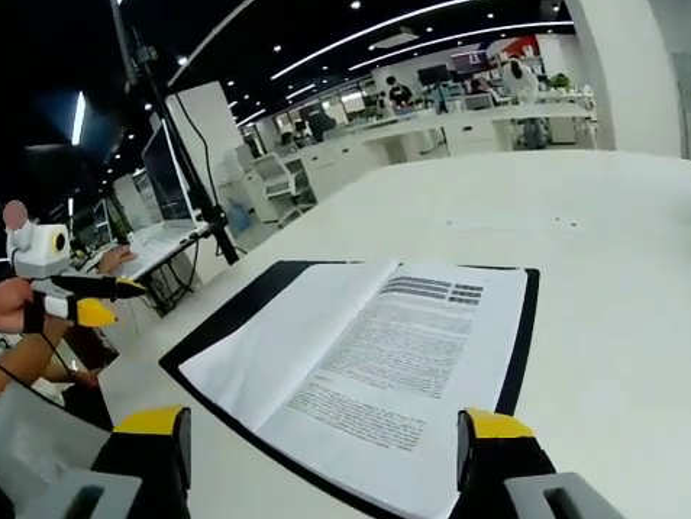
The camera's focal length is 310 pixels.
<question>I'd like the distance from the camera to the point at x=522, y=260.</question>
<answer>Depth: 36.1 cm.</answer>
<question>What's the camera depth reading for the point at x=445, y=68?</question>
<answer>The point at x=445, y=68 sits about 468.3 cm away.</answer>
<question>what depth is the point at x=422, y=305 at</question>
<answer>Close to 33.9 cm.</answer>
<question>Depth-wise, the point at x=277, y=215 or the point at x=380, y=466: which comes first?</question>
<answer>Pretty sure it's the point at x=380, y=466.</answer>
